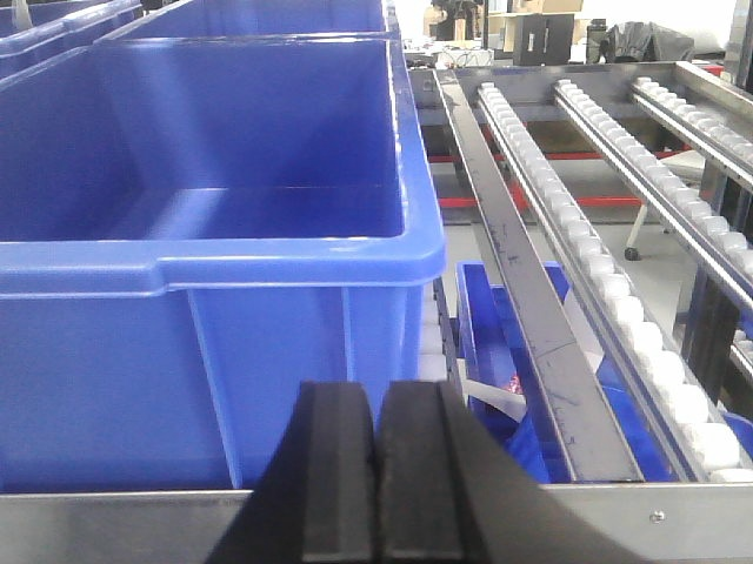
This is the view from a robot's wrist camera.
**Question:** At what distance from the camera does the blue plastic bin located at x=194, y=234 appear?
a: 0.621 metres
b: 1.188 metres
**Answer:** a: 0.621 metres

